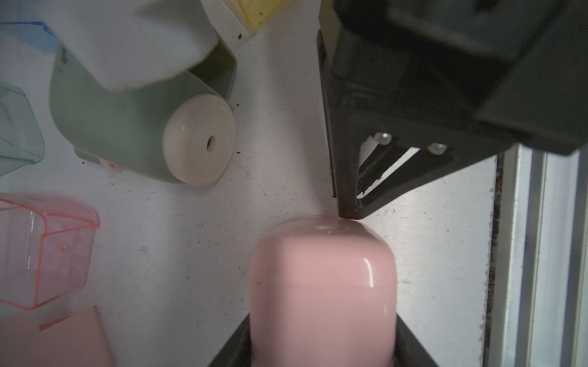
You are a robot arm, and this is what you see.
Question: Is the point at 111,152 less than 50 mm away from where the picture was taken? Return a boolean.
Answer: False

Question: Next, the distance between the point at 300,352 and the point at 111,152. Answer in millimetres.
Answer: About 127 mm.

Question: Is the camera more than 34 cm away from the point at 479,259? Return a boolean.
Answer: False

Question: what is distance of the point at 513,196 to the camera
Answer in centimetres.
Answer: 13.8 cm from the camera.

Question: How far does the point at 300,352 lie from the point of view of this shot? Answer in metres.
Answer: 0.069 m from the camera.

